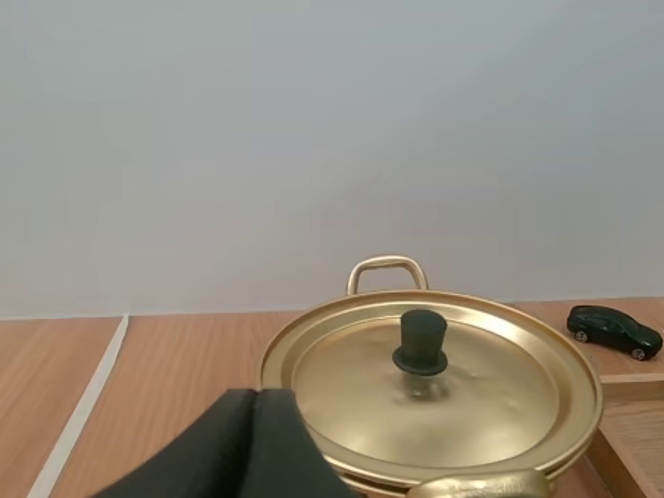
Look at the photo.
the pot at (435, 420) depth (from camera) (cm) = 25.4
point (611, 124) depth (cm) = 46.1
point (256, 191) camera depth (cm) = 46.9
